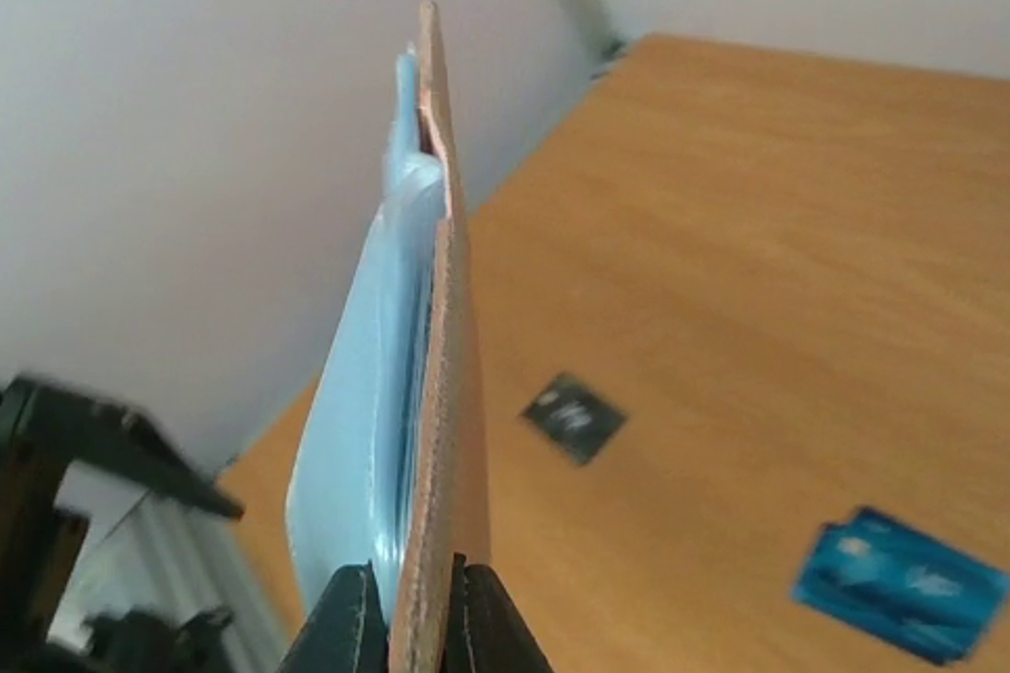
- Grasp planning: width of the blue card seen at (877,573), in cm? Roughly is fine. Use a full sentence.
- A gripper closing on the blue card seen at (877,573) needs an opening of about 6 cm.
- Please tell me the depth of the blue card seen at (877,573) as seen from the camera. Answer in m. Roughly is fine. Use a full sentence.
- Measured from the camera, the blue card seen at (877,573) is 0.46 m away.
